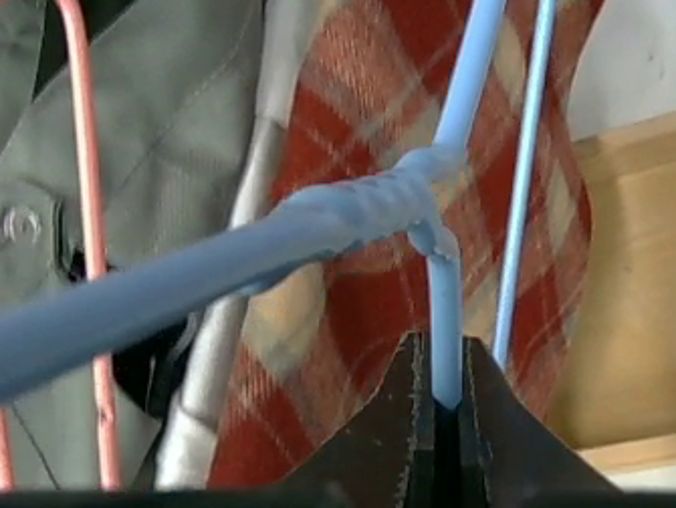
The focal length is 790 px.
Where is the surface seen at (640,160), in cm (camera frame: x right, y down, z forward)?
(22.6, -7.1, 56.7)

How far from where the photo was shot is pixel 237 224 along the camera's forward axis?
0.30 metres

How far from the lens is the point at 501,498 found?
0.07 m

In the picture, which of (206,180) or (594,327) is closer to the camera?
(206,180)

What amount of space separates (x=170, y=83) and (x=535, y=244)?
197mm

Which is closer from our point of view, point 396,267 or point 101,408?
point 101,408

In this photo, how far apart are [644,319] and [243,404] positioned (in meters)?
0.38

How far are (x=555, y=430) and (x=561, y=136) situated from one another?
243 mm

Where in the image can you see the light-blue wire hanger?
(168,301)

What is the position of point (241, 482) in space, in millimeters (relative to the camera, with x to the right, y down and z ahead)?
(-30, 72, 257)

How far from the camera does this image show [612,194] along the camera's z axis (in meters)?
0.59

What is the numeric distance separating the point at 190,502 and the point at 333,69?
0.26 metres

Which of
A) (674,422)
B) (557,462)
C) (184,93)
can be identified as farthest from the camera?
(674,422)

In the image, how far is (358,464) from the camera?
0.09m

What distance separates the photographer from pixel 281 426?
0.27m

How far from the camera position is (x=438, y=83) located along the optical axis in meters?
0.31

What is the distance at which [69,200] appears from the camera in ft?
0.90

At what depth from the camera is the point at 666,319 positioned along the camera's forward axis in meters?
0.54
